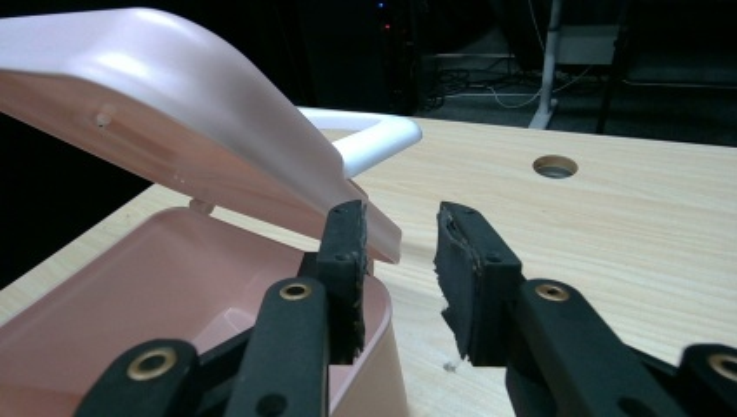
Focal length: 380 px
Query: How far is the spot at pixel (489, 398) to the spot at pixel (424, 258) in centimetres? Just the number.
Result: 14.3
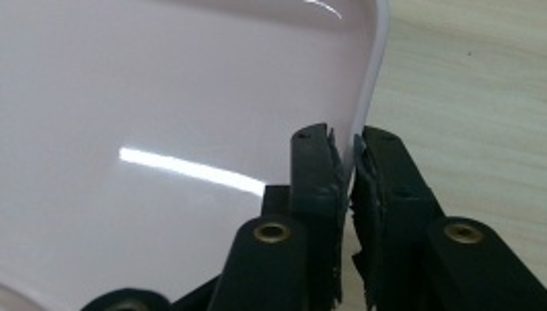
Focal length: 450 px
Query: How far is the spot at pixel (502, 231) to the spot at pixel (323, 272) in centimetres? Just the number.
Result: 18.3
